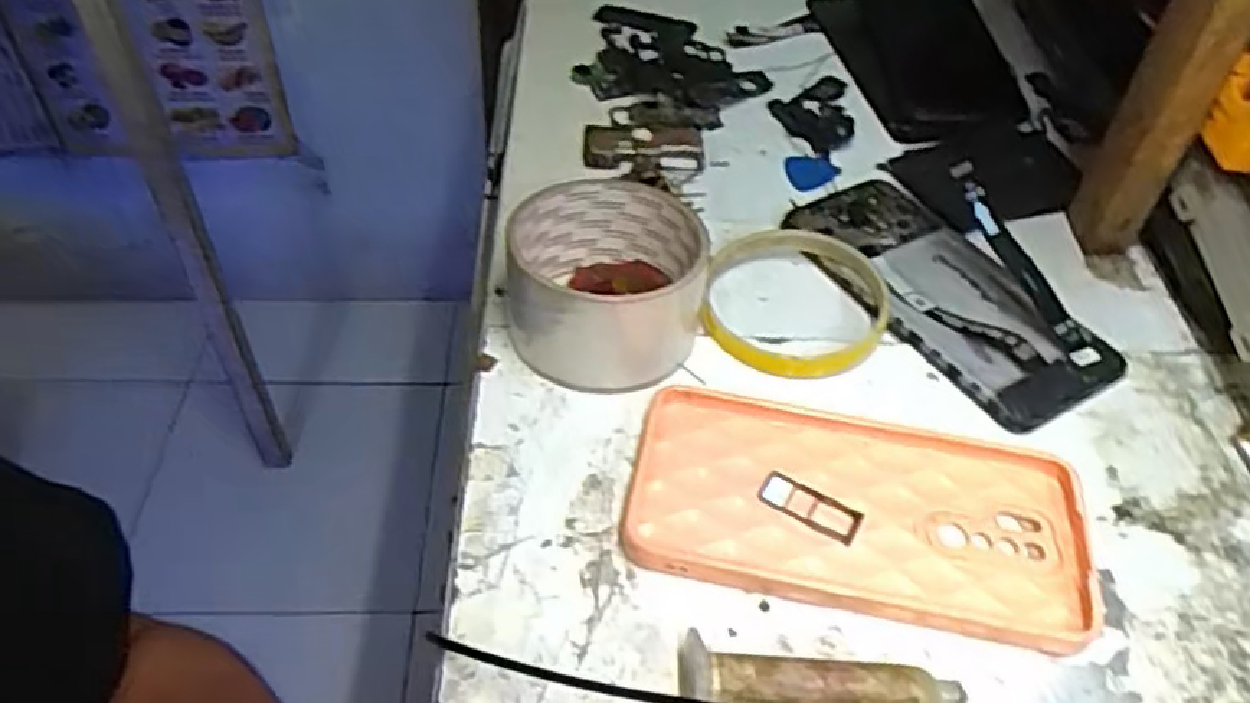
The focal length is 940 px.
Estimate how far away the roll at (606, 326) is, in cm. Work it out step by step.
Edges: (606, 178), (606, 392)
True size ≈ 9.0 cm
Apparent size = 392 - 178 = 214 px
Distance = focal length × true size / apparent size = 940 × 9.0 / 214 = 39.5 cm
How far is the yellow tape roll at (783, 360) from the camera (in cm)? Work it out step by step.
Edges: (700, 309), (889, 309)
True size ≈ 8.5 cm
Apparent size = 889 - 700 = 189 px
Distance = focal length × true size / apparent size = 940 × 8.5 / 189 = 42.3 cm
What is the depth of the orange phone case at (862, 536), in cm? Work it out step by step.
Edges: (629, 481), (1098, 576)
True size ≈ 18.0 cm
Apparent size = √((1098 - 629)² + (576 - 481)²) = 479 px
Distance = focal length × true size / apparent size = 940 × 18.0 / 479 = 35.3 cm
